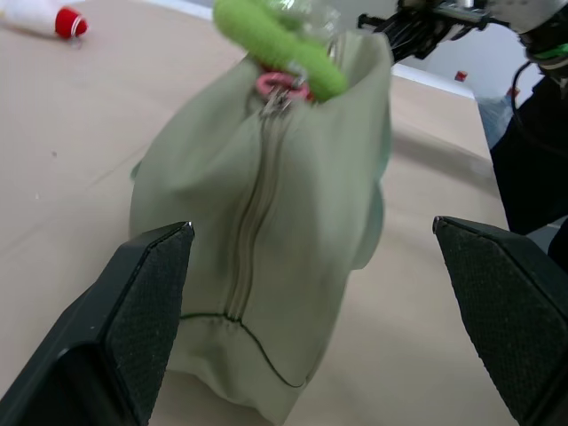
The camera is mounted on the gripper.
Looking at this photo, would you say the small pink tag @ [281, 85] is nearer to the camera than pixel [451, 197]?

Yep

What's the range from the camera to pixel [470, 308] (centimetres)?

8.4

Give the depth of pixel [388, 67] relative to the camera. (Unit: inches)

7.2

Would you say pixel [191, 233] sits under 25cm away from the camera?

Yep

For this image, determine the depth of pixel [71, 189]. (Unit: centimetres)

29.1

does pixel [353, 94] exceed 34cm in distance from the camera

Nope

